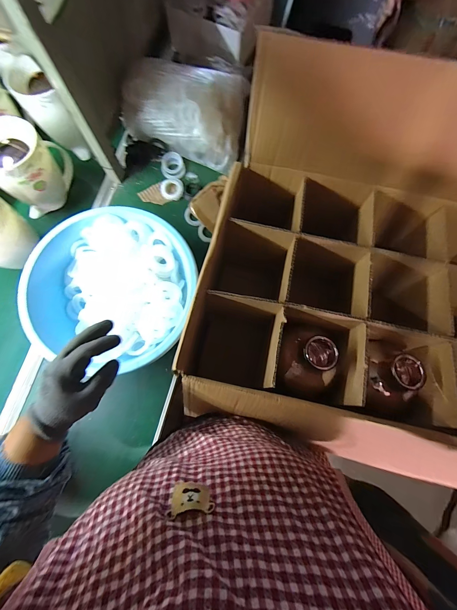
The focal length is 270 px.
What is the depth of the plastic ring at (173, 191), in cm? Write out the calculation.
Edges: (159, 190), (184, 190)
Real size ~ 7.0 cm
Apparent size = 184 - 159 = 25 px
Depth = focal length * real size / apparent size = 270 * 7.0 / 25 = 75.6 cm
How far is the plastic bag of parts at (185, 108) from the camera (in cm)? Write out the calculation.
Edges: (122, 103), (243, 126)
Real size ~ 34.5 cm
Apparent size = sqrt((243 - 122)**2 + (126 - 103)**2) = 123 px
Depth = focal length * real size / apparent size = 270 * 34.5 / 123 = 75.7 cm
